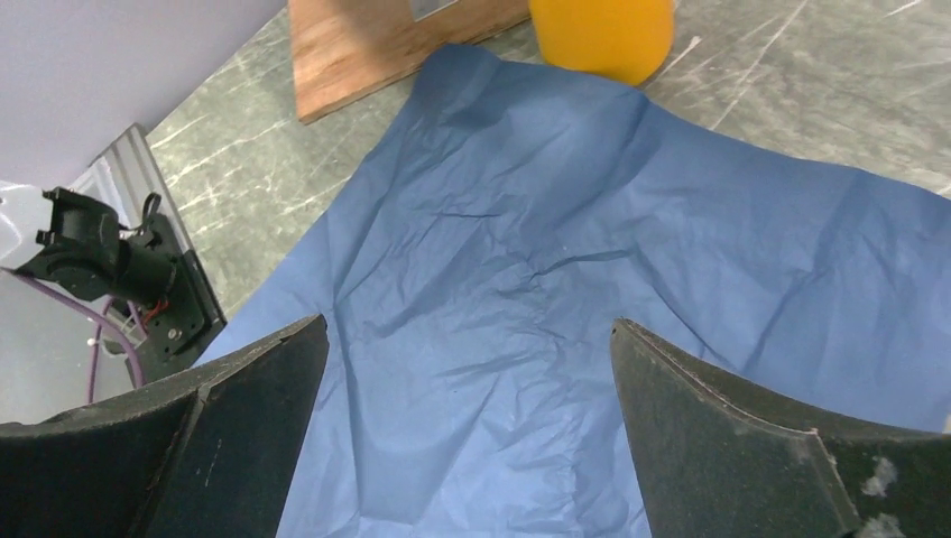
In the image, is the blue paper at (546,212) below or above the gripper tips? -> Above
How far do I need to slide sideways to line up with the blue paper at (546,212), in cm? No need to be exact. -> Right by 6 cm
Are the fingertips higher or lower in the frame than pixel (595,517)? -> Higher
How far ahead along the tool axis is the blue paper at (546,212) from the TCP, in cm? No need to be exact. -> 23 cm
